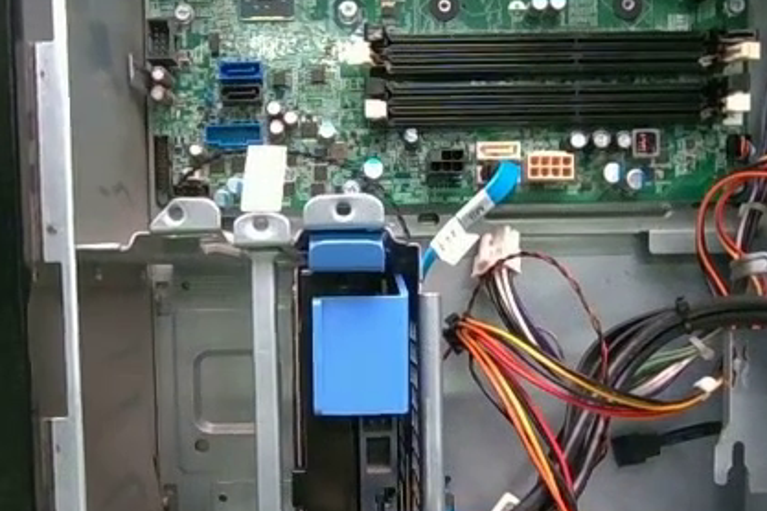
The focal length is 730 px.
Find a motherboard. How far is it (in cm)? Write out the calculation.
Position in the image: (418, 26)
Opposite edges: (148, 36), (742, 36)
Size in the image = 742 - 148 = 594 px
True size ~ 23.8 cm
Distance = focal length * true size / size in the image = 730 * 23.8 / 594 = 29.2 cm
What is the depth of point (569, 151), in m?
0.297
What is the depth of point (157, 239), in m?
0.169
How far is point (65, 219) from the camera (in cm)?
14.9
